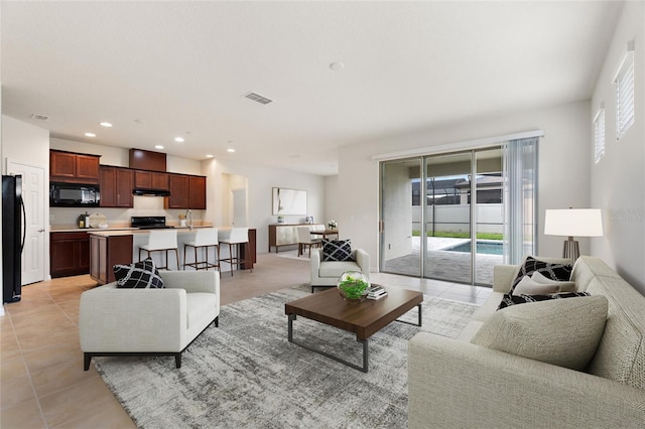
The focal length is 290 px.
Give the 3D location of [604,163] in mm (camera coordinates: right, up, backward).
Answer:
(2875, 519, -2986)

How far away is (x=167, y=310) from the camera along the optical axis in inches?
85.5

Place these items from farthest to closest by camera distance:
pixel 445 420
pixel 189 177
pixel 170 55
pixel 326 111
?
pixel 189 177 → pixel 326 111 → pixel 170 55 → pixel 445 420

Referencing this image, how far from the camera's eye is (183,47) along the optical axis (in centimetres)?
266

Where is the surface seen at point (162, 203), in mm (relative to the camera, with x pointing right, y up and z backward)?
(-4079, 270, -7473)

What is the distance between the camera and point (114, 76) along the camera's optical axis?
10.4 feet

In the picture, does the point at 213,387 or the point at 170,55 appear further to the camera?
the point at 170,55

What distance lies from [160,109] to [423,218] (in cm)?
466

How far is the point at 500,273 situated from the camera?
3.02 m

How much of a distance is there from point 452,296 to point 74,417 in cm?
414

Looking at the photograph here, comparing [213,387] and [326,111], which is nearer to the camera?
[213,387]

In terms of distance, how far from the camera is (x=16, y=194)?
12.9 feet

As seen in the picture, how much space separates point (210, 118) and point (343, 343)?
387 cm

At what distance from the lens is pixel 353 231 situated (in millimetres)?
6340

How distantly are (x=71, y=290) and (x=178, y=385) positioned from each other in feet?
12.6

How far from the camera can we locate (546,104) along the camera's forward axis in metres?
4.08

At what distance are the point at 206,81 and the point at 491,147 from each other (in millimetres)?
4280

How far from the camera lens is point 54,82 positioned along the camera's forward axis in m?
3.33

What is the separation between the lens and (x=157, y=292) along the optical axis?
2186mm

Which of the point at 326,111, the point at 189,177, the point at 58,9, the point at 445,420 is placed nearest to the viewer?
the point at 445,420

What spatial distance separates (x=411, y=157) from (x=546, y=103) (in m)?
2.11

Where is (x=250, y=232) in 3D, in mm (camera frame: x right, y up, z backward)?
(-1555, -381, -6316)

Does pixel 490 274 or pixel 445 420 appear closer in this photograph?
pixel 445 420
